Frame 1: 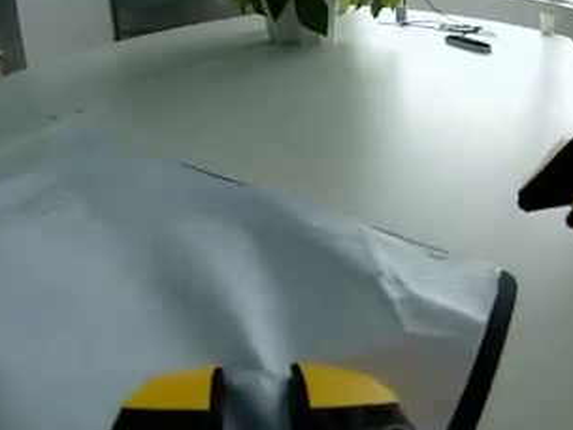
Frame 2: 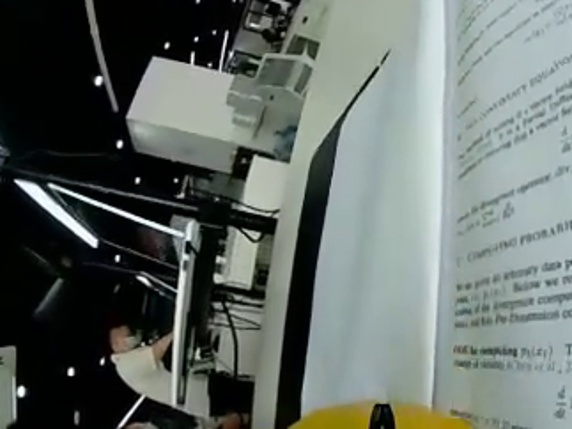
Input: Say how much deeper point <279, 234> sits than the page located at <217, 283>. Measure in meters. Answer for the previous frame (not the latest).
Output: 0.025 meters
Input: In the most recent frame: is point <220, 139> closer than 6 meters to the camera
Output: Yes
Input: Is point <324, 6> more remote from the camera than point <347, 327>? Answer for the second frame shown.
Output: Yes
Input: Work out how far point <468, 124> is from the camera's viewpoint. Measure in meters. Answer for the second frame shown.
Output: 0.115 meters
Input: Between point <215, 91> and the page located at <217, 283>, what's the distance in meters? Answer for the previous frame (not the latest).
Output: 0.326 meters
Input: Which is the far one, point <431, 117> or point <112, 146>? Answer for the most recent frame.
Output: Point <112, 146>
